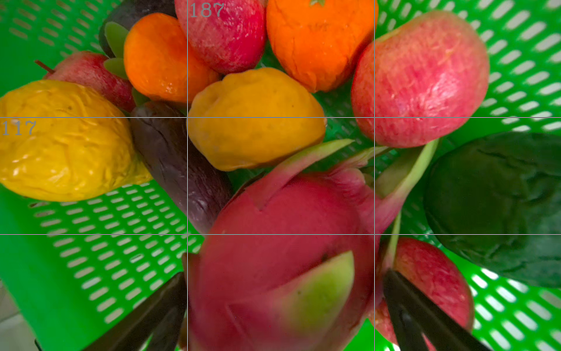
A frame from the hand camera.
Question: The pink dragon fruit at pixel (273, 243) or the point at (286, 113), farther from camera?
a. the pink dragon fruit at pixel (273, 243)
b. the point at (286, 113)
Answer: b

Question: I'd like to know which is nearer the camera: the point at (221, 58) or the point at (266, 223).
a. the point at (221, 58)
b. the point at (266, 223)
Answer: b

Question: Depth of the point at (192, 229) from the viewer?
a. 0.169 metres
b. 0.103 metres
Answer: a

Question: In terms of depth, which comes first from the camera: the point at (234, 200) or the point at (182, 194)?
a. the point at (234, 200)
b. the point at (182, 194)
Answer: a

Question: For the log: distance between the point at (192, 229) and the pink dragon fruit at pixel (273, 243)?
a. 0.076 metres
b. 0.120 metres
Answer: b

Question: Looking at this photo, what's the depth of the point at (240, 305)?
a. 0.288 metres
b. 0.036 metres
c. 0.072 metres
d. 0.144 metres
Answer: c

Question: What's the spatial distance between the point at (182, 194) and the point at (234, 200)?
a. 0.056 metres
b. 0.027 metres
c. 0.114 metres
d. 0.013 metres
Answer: a

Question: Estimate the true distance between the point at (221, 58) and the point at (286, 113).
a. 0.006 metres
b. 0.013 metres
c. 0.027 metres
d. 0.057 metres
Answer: d

